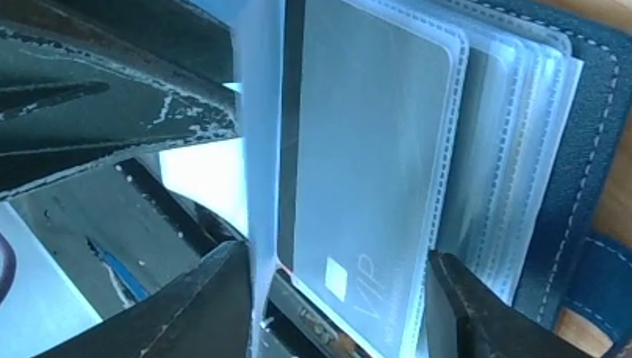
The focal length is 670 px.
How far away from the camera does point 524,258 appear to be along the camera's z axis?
0.14 meters

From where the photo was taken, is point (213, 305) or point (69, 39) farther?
point (69, 39)

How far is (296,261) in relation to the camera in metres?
0.20

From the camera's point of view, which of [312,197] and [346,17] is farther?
[312,197]

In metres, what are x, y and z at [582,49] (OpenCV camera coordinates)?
(0.049, -0.024, 0.121)

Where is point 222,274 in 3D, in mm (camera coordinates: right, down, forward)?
(-17, 18, 127)

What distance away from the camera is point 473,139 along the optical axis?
141 millimetres

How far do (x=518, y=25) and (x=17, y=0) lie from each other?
10.2 cm

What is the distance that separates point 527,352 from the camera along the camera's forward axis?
0.08 m

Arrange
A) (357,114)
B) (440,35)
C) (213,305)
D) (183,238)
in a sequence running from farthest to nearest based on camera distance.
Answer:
(183,238)
(357,114)
(440,35)
(213,305)

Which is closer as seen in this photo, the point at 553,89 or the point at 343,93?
the point at 553,89

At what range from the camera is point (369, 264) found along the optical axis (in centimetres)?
17.3

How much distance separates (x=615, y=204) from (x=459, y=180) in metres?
0.03

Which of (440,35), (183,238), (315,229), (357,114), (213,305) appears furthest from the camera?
(183,238)

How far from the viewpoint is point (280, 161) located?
18.7cm

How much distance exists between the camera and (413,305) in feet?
0.54

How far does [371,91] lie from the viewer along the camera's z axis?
156 millimetres

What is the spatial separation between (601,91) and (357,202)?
0.07 metres

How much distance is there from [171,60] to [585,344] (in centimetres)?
12.3

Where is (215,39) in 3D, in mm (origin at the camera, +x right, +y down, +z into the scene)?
(-26, -36, 178)

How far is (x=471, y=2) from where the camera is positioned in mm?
134

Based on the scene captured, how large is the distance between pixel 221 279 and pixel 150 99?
0.06 meters

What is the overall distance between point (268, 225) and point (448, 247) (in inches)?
2.25
